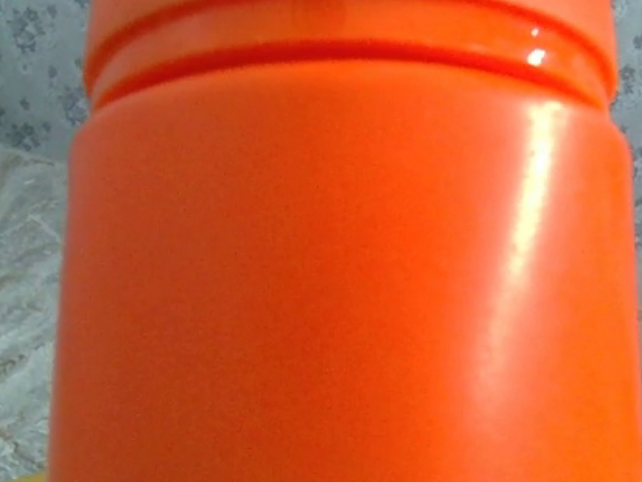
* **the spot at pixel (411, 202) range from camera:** 47 millimetres
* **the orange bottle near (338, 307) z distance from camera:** 46 millimetres
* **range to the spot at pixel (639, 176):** 625 millimetres
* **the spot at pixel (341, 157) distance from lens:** 47 millimetres
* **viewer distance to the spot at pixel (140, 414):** 50 millimetres
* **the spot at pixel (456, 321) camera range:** 47 millimetres
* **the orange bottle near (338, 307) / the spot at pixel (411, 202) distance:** 10 millimetres
